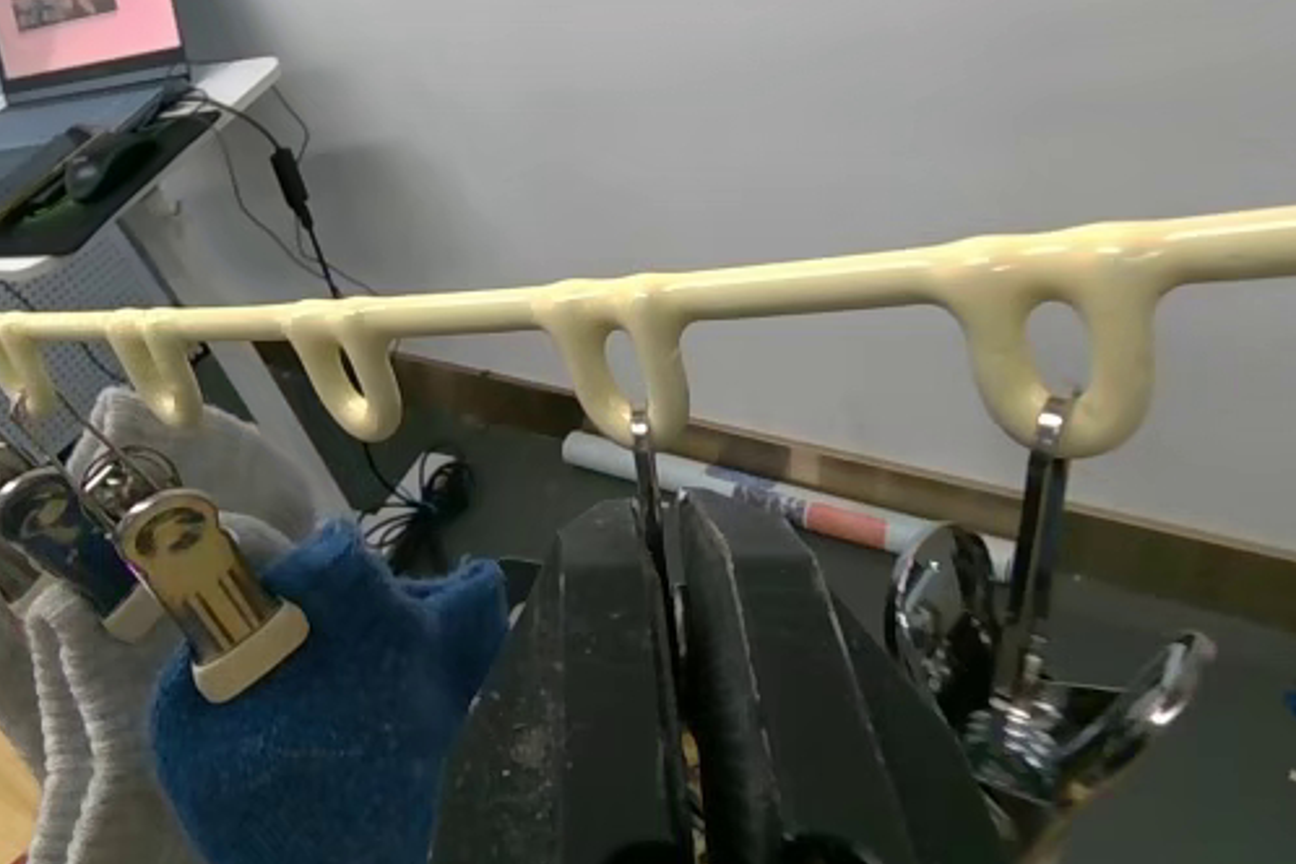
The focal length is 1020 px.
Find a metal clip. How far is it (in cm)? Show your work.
Pixel: (204, 607)
Edge pixels: (137, 505), (264, 670)
Size in the image = sqrt((264 - 137)**2 + (670 - 505)**2) = 208 px
Actual size ~ 2.8 cm
Distance = focal length * actual size / size in the image = 1020 * 2.8 / 208 = 13.7 cm
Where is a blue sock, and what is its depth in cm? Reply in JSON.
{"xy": [303, 782], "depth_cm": 13.6}
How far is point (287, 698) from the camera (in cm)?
13.7
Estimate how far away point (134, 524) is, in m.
0.135
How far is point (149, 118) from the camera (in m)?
1.015
